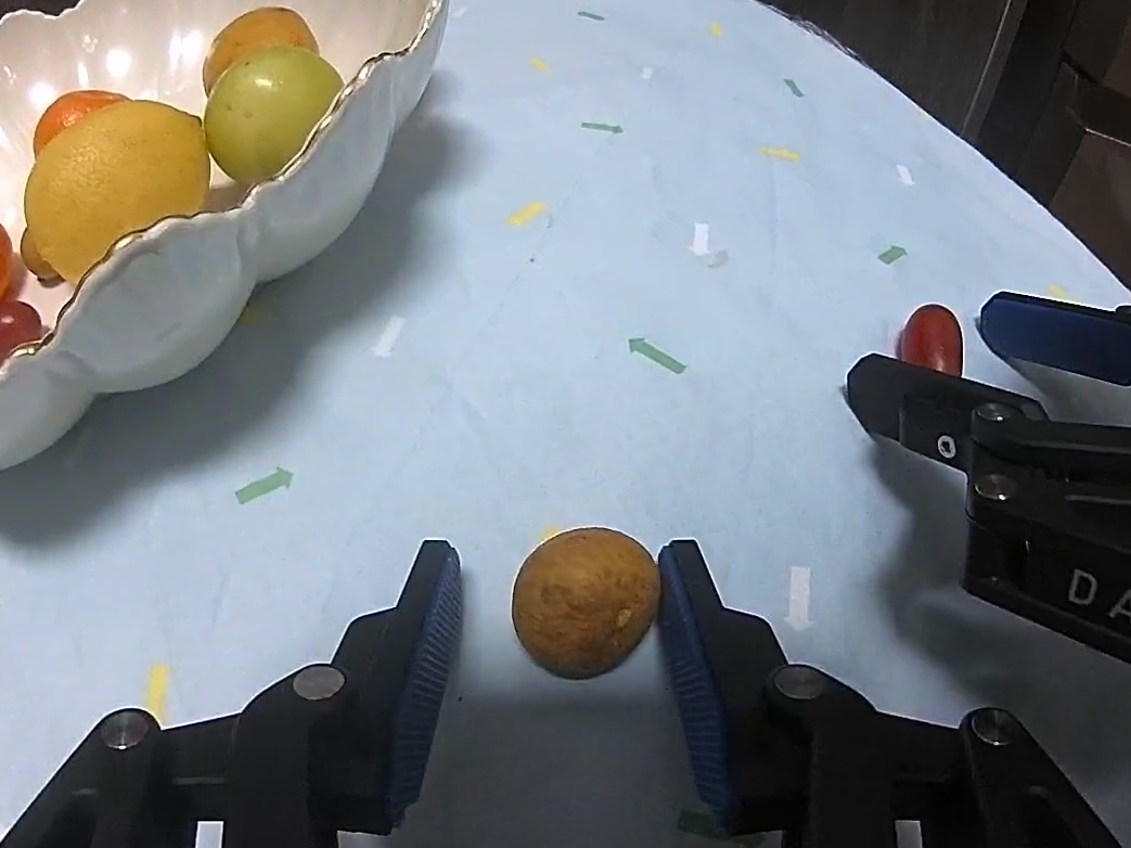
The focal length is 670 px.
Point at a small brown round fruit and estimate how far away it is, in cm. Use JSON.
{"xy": [585, 602], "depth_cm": 10.7}
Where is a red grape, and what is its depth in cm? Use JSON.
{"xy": [1, 329], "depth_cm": 14.7}
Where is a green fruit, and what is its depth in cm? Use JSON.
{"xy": [271, 111], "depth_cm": 17.3}
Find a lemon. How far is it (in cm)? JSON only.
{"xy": [115, 188], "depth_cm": 14.4}
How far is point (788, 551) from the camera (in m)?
0.134
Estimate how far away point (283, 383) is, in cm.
16.3
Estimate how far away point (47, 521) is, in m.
0.134
